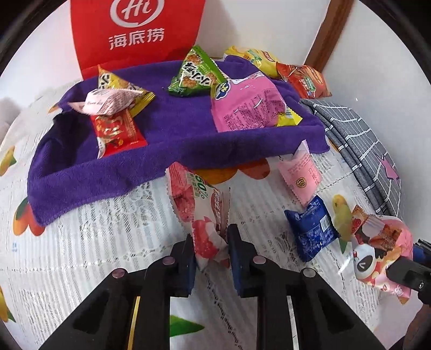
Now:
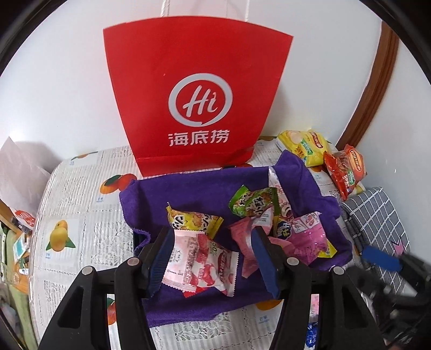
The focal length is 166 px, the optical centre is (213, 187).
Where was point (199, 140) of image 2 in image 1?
[137, 40]
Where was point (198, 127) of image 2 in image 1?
[135, 28]
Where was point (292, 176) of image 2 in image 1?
[237, 70]
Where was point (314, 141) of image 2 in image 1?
[264, 55]
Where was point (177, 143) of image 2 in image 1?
[116, 45]
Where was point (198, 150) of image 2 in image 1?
[136, 50]
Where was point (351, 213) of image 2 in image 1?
[315, 105]
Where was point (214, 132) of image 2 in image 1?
[150, 31]
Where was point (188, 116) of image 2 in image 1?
[125, 18]
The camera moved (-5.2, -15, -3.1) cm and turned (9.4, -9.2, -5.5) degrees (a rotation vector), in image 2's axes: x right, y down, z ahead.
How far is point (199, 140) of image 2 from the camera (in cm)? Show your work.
In image 1: (137, 40)
Lens distortion: too large to triangulate
Depth by eye ≈ 25.8 cm
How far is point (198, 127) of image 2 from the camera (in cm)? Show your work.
In image 1: (135, 28)
Lens distortion: too large to triangulate
Depth by eye ≈ 23.4 cm
